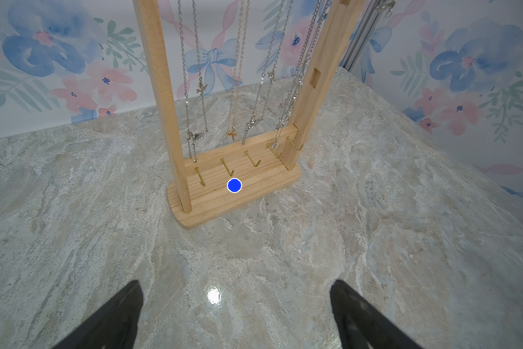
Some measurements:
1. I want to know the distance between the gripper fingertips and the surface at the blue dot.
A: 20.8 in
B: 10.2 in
B
